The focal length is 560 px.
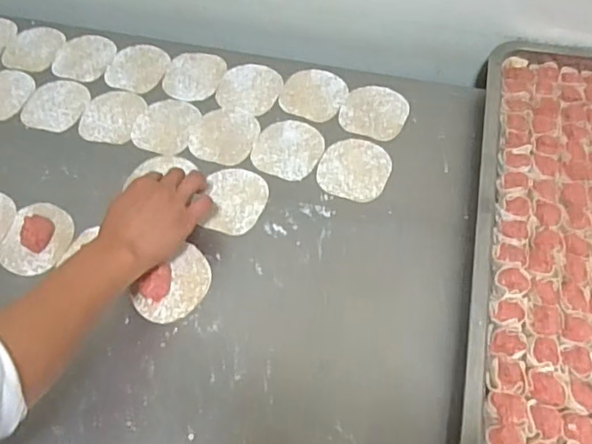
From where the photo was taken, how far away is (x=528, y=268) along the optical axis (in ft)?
1.79

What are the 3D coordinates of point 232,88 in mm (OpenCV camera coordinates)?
(-82, -172, 710)

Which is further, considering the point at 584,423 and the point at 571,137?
the point at 571,137

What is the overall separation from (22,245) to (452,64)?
568 mm

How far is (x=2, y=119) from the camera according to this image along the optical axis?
0.69 m

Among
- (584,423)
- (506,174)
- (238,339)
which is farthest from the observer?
(506,174)

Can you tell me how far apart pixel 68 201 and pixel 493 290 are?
0.47 m

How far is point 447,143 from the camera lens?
66.2cm

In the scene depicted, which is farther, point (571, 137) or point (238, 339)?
point (571, 137)

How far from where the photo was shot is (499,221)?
0.58 meters

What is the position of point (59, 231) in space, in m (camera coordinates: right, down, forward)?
(-0.261, 0.010, 0.611)

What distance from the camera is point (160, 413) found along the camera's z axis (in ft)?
1.68

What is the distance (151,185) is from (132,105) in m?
0.20

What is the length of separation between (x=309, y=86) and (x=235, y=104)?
99mm

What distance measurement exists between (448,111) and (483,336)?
1.004ft

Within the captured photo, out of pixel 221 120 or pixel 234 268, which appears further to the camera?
pixel 221 120

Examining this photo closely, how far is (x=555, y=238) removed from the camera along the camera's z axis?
561 mm

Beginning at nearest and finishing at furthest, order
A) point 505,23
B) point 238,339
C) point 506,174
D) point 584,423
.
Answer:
point 584,423, point 238,339, point 506,174, point 505,23

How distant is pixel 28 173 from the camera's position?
65.3 cm

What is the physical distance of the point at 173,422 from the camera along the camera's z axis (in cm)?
50.7

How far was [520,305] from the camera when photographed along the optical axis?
0.53 m

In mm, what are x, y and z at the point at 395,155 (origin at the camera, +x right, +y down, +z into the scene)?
(116, -78, 655)

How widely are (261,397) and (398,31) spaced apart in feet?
1.58
